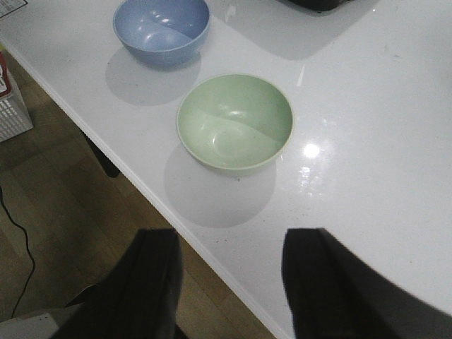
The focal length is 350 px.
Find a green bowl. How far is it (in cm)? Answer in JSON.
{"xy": [236, 119], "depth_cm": 46.1}
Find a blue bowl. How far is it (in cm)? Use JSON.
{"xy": [164, 32], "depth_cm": 54.6}
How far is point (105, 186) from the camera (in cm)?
128.2
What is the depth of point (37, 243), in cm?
118.3
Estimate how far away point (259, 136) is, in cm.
44.6
